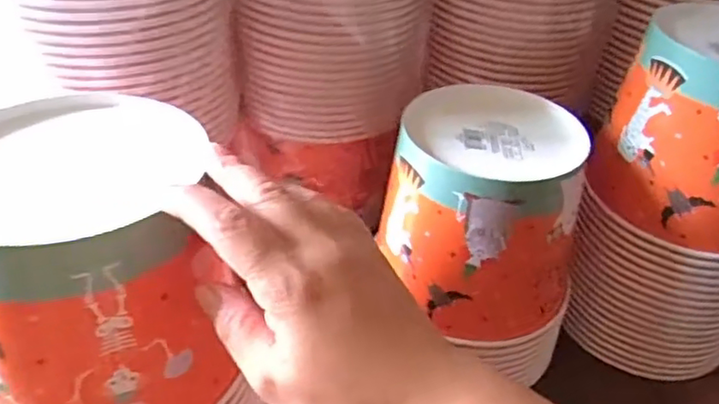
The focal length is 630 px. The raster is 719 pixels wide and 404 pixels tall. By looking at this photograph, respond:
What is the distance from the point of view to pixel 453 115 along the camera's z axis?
0.455 metres

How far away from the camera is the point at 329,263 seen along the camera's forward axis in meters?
0.265

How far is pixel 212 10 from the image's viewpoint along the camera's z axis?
18.18 inches

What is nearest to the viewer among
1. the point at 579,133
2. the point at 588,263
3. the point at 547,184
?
the point at 547,184

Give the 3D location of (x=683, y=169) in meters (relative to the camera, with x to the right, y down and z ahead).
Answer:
(0.222, -0.022, 0.410)

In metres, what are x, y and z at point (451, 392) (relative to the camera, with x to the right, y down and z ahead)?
(0.037, 0.076, 0.250)

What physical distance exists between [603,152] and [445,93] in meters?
0.136

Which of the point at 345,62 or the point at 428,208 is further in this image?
the point at 345,62

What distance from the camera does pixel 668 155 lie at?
0.415 metres

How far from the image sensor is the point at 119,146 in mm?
332

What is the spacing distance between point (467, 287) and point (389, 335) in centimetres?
18.1

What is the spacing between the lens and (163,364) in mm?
322

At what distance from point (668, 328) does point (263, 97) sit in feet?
1.232

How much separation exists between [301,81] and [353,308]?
29.7 centimetres

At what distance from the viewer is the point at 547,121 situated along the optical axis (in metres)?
0.452

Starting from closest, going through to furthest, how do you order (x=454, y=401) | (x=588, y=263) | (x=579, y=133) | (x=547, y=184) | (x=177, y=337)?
(x=454, y=401) → (x=177, y=337) → (x=547, y=184) → (x=579, y=133) → (x=588, y=263)

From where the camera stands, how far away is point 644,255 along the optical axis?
0.457 meters

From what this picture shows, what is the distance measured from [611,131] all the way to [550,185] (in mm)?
109

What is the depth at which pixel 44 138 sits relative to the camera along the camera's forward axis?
1.105ft

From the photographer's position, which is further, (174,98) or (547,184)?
(174,98)

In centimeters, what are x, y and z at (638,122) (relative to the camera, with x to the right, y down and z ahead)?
(19.9, -5.6, 42.8)

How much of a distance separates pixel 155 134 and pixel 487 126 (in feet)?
0.755

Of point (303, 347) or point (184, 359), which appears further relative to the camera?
point (184, 359)
